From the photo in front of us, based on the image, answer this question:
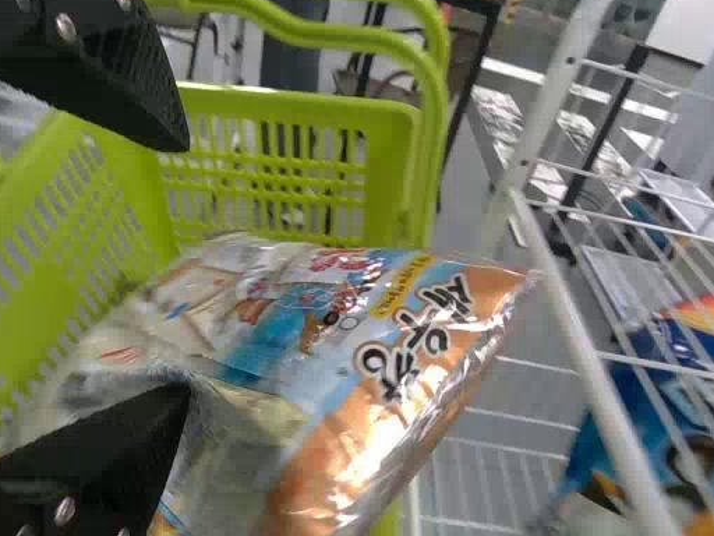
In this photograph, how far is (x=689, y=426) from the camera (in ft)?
1.11

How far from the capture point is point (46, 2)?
0.350 ft

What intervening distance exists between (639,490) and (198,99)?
0.34 metres

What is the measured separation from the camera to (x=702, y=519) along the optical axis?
1.028 ft

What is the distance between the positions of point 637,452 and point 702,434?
0.17 meters

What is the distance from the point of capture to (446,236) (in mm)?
2191

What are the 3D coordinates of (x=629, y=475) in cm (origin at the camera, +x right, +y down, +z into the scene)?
(10.2, 7.8, 19.9)

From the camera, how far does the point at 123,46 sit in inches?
5.16

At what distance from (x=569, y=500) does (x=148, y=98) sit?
39.5 centimetres

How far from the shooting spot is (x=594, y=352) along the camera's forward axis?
0.831 ft

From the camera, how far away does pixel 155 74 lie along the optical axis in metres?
0.15

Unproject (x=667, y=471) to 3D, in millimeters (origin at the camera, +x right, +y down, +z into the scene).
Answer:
(204, 134, 345)

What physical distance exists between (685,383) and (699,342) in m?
0.03

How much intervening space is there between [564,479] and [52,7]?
1.493ft

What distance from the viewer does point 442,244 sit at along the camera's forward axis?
213.0cm

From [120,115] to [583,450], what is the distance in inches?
15.97

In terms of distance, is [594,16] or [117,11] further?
[594,16]

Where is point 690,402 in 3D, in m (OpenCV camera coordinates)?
(0.216, 0.088, 0.339)

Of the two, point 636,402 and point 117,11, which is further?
point 636,402

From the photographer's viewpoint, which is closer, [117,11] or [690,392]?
[117,11]

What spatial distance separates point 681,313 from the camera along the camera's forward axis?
0.38 metres
